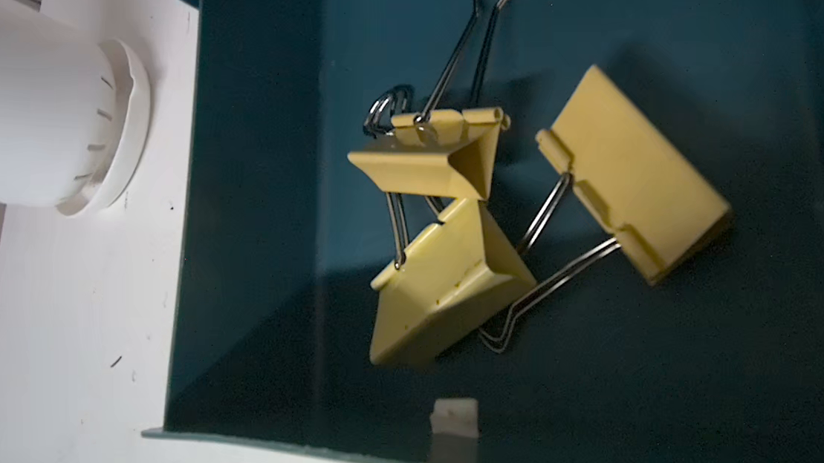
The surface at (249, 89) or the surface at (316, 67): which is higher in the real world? The surface at (249, 89).
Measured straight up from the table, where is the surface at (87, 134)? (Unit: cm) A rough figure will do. 3 centimeters.
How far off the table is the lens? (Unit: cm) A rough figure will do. 15 centimeters.
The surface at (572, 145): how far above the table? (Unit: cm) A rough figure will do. 2 centimeters.
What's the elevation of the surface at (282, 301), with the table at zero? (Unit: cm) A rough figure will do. 2 centimeters.
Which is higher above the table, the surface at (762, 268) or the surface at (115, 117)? The surface at (115, 117).
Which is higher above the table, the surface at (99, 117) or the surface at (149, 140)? The surface at (99, 117).
